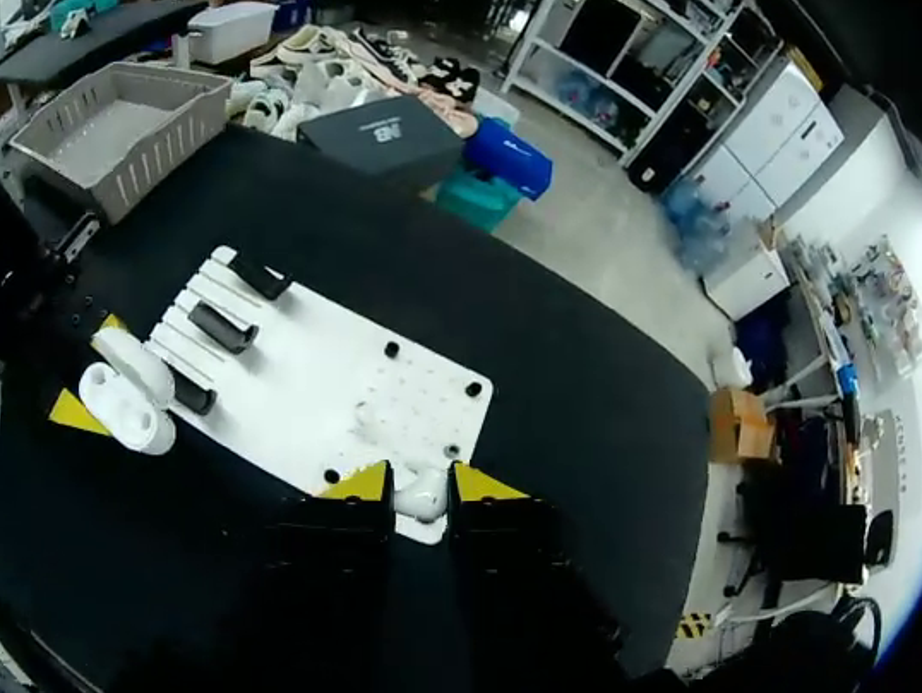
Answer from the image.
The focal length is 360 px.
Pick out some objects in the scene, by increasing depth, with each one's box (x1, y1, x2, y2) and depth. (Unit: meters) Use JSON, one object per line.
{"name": "white plastic board", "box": [146, 247, 494, 494], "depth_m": 0.287}
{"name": "black plastic clip", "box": [230, 252, 293, 302], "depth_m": 0.289}
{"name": "black shoe box", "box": [298, 96, 464, 194], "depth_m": 0.677}
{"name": "white shoe", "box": [243, 89, 290, 134], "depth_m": 0.687}
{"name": "white shoe", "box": [225, 81, 267, 118], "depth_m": 0.696}
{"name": "white shoe", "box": [271, 103, 320, 142], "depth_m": 0.713}
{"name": "white shoe", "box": [276, 24, 336, 65], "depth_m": 0.772}
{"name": "blue box", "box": [464, 118, 554, 201], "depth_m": 1.148}
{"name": "blue box", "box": [435, 170, 523, 232], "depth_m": 1.163}

